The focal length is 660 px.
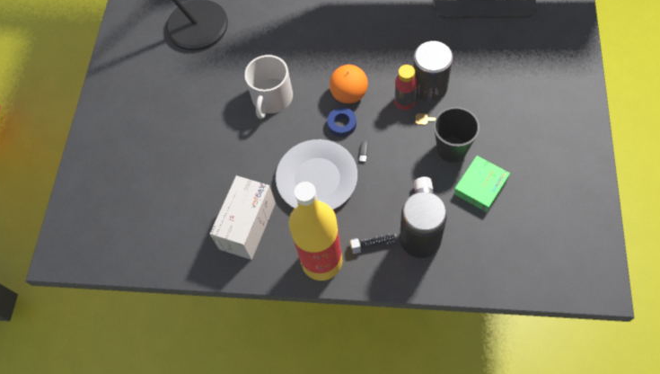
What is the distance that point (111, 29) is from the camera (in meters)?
1.490

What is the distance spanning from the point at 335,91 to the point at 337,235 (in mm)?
361

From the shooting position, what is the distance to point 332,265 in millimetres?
1148

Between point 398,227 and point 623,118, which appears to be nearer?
point 398,227

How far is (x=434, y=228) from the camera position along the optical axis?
108.5cm

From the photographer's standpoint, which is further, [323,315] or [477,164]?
[323,315]

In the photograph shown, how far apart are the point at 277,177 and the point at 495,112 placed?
18.02 inches

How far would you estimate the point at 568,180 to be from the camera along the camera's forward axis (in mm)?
1249

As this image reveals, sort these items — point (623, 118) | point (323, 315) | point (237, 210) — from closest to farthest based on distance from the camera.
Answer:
point (237, 210), point (323, 315), point (623, 118)

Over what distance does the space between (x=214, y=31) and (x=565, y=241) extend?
0.853 metres

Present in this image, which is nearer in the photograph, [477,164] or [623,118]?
[477,164]

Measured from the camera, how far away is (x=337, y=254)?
3.710 feet

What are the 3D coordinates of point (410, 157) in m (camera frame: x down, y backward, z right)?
(-0.058, -1.294, 0.160)

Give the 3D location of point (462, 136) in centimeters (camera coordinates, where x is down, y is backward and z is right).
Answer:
(-10.0, -128.8, 26.0)

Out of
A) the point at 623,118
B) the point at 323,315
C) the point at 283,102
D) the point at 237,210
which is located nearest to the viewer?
the point at 237,210

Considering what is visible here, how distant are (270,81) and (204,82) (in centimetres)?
14.5

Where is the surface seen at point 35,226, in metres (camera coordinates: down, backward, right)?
(0.137, -2.304, -1.036)

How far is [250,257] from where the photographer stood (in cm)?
121.4

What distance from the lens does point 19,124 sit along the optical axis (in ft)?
8.190

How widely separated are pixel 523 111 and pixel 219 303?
1.228 metres

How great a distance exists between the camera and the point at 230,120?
1.362 m

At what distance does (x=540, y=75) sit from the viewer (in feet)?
4.449

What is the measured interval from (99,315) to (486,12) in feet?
5.041
